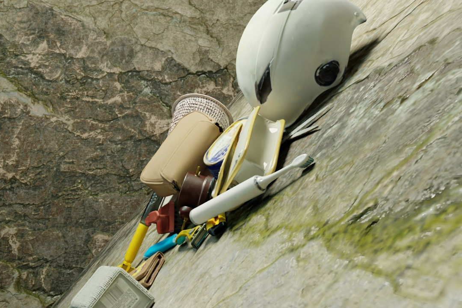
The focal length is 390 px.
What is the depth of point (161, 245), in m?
0.808
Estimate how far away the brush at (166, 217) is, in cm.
86.0
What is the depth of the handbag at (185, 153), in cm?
85.2
